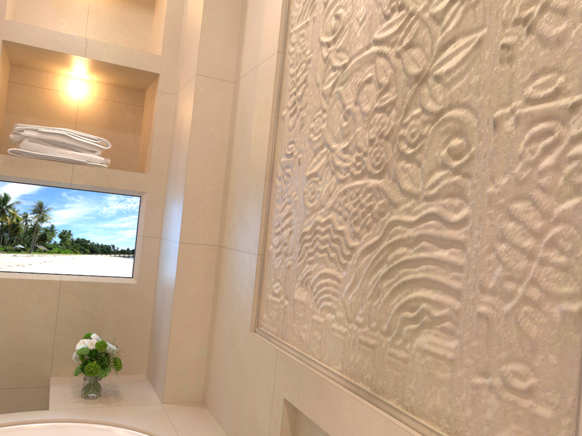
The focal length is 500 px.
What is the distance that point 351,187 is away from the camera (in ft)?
3.77

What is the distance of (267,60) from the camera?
1.65 m

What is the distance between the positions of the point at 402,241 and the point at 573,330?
37cm

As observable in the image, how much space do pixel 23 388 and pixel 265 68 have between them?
1565 millimetres

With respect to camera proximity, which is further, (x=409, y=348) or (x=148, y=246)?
(x=148, y=246)

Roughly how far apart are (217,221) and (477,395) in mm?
1337

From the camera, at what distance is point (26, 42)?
1993mm

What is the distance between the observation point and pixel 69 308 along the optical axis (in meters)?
2.07

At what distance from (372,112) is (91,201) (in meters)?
1.44

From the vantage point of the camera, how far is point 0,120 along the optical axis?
85.8 inches

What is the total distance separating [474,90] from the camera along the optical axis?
837 millimetres

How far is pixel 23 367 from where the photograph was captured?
6.58 ft

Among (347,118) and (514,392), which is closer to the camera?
(514,392)

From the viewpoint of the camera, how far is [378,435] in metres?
0.93

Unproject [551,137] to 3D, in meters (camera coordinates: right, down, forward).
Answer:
(0.36, -0.11, 0.70)

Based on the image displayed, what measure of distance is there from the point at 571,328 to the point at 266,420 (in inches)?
37.3

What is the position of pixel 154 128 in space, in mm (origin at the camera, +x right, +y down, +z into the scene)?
(-598, -394, 2207)

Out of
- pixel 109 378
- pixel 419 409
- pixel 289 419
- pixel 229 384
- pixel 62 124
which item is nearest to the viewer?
pixel 419 409

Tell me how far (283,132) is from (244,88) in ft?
1.31

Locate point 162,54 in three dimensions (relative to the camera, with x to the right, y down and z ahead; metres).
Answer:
(-0.56, -0.72, 2.22)

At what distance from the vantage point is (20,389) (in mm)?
2001

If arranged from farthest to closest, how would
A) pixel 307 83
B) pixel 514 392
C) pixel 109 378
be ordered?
pixel 109 378
pixel 307 83
pixel 514 392
